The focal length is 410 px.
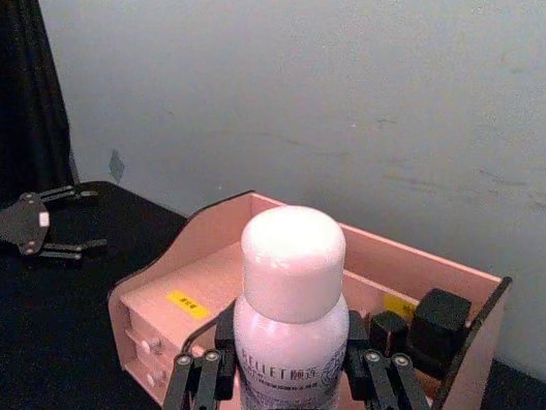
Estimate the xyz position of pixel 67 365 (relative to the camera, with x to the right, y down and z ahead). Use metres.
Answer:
(-0.208, 0.163, 0.410)

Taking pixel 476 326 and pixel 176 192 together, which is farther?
pixel 176 192

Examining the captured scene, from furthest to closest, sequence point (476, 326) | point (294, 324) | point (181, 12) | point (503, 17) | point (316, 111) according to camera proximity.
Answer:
point (181, 12) → point (316, 111) → point (503, 17) → point (476, 326) → point (294, 324)

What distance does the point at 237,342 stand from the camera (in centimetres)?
14.0

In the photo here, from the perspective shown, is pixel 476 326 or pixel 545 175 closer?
pixel 476 326

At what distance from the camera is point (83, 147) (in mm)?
964

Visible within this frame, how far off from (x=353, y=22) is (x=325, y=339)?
376 millimetres

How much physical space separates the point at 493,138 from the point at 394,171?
10.4 centimetres

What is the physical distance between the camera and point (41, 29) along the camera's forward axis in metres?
0.896

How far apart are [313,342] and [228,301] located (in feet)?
0.835

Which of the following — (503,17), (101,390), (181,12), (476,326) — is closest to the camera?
(476,326)

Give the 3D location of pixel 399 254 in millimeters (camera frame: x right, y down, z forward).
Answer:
(110, 43, 355)

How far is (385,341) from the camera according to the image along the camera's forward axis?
10.89 inches

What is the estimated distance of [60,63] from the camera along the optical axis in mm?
910

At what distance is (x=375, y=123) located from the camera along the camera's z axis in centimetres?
43.7

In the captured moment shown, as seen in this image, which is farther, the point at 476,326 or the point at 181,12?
the point at 181,12

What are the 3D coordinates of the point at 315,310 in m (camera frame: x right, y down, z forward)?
(0.013, 0.032, 0.123)

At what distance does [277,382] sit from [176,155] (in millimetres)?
622

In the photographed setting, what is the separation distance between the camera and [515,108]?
345 mm

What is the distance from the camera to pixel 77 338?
0.448 meters

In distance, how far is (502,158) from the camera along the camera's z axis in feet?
1.197

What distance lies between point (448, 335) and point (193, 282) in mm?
239

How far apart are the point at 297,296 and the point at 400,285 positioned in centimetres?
27.1
